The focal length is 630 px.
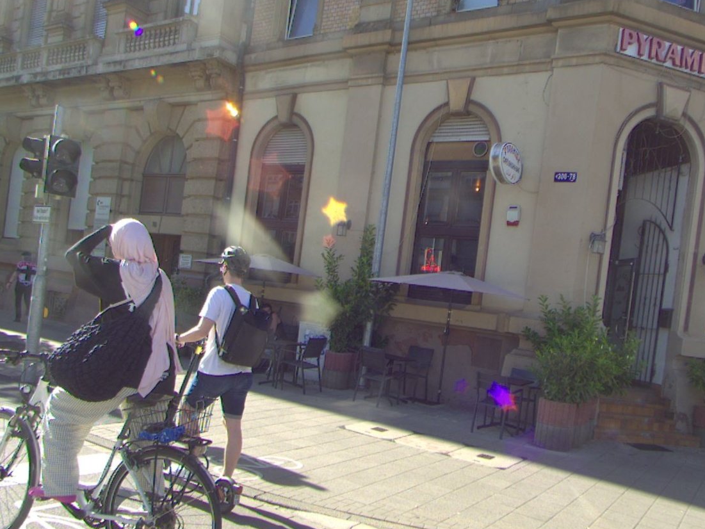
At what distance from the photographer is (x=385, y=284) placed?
36.7 ft

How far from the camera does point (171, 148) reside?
1609 cm

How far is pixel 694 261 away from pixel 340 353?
6099mm

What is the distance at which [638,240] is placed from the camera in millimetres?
11332

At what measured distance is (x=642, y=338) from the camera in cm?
1073

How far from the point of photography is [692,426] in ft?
32.1

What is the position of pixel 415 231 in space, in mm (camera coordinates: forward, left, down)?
(11617, -1170, -580)

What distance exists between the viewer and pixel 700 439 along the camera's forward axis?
9.46 metres

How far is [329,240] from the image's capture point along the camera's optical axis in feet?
41.5

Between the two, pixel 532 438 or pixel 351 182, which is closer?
pixel 532 438

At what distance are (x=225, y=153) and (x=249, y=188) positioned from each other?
1111 millimetres

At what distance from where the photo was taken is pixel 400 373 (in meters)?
10.7

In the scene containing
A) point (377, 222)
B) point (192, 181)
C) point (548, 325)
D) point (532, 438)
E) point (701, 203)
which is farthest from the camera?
point (192, 181)

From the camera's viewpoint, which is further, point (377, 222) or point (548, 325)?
point (377, 222)

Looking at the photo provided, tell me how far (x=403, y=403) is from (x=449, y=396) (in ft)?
3.03

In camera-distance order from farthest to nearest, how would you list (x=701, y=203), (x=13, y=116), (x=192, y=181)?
(x=13, y=116) > (x=192, y=181) > (x=701, y=203)

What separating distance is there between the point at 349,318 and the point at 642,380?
5.20 metres

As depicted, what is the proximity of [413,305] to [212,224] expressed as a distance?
5.53m

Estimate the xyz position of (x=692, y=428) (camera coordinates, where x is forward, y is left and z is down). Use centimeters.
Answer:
(977, -552, 255)

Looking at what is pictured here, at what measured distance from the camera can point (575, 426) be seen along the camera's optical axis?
26.2 ft

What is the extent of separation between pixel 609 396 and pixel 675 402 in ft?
5.15

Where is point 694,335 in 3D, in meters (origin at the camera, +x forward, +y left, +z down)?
(10.08, -5.66, 1.12)

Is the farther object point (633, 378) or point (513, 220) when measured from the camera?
point (513, 220)
